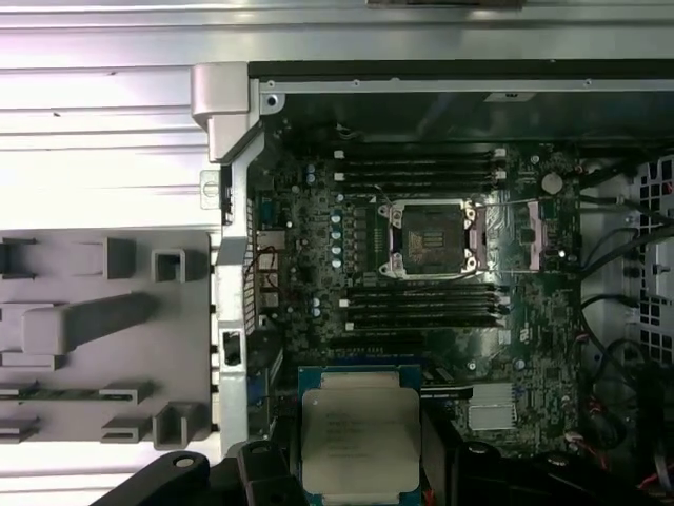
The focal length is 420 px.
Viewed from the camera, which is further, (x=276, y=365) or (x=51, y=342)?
(x=276, y=365)

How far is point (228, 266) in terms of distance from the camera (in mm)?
243

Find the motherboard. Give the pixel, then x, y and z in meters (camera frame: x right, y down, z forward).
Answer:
(527, 349), at (0.184, 0.088, 0.400)

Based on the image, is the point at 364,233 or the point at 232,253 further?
the point at 364,233

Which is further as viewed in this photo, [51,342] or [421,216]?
[421,216]

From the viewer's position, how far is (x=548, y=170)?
0.398 meters

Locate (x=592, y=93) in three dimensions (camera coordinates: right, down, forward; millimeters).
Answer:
(159, -102, 256)

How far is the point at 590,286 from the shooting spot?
413 mm

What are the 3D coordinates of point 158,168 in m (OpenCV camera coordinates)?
(-0.176, -0.089, 0.409)

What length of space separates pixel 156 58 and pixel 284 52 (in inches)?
5.01

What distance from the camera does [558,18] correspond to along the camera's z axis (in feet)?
1.350

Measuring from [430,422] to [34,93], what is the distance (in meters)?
0.480

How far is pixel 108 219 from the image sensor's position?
408 millimetres

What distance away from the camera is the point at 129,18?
40.8 centimetres

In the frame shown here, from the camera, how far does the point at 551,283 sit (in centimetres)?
40.0

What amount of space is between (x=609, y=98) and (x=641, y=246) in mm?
201

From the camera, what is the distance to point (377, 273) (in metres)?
0.398

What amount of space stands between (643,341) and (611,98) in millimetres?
257
